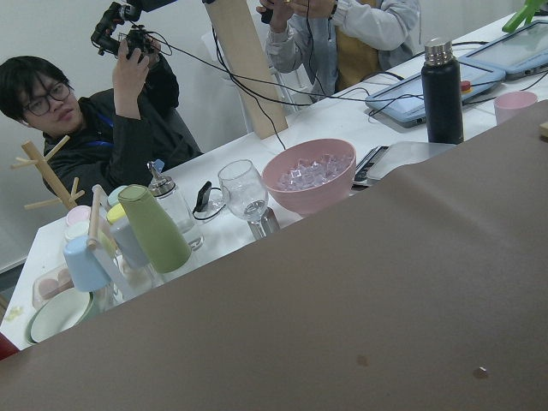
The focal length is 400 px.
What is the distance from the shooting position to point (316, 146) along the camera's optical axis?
876 mm

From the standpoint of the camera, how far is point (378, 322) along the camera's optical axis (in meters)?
0.450

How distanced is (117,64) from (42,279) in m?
0.567

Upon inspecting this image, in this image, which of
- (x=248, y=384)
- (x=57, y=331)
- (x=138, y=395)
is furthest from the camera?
(x=57, y=331)

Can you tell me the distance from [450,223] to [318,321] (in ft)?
0.742

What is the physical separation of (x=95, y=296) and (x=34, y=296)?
0.161m

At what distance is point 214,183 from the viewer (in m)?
1.080

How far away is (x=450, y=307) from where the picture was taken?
435 mm

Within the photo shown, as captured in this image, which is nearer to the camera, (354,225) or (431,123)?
(354,225)

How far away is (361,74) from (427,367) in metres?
1.334

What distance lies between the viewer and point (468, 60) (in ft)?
3.641

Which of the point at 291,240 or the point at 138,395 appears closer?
the point at 138,395

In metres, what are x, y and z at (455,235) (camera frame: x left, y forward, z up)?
(-0.236, 0.517, -0.035)

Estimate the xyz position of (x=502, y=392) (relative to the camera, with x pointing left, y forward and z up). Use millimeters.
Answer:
(-202, 352, -164)

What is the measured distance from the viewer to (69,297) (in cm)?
77.1

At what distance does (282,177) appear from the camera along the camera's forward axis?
0.860 meters

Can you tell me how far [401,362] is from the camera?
40.4cm

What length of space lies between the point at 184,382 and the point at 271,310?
133mm

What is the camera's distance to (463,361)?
38.5 cm

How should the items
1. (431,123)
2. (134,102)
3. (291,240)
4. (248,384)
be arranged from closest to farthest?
(248,384), (291,240), (431,123), (134,102)

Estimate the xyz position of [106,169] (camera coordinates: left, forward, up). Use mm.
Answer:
(491, 1164, 111)

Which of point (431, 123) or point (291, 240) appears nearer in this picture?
point (291, 240)

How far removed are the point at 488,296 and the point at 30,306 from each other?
2.939ft
